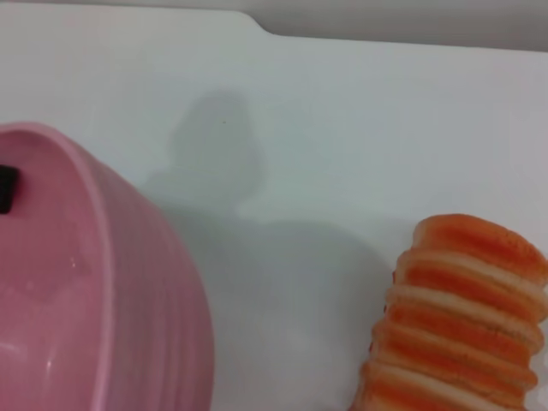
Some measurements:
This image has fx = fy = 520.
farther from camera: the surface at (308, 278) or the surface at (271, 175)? The surface at (271, 175).
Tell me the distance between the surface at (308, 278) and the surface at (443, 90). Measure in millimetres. 128 mm.
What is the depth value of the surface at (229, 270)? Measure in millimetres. 270 mm.
